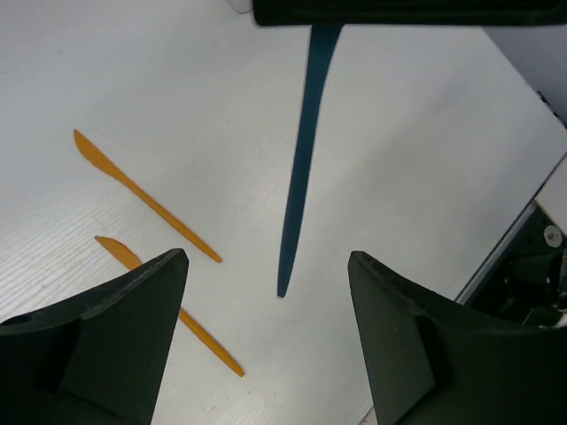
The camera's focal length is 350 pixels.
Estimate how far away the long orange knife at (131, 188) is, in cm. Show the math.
Physical size ≈ 17.3 cm
Edge pixels: (74, 138), (210, 257)
Size in the image = √((210 − 74)² + (257 − 138)²) = 181 px
Distance from the camera = focal length × physical size / size in the image = 350 × 17.3 / 181 = 33.5 cm
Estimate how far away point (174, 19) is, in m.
0.376
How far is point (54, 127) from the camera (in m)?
0.325
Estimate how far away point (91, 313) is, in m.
0.079
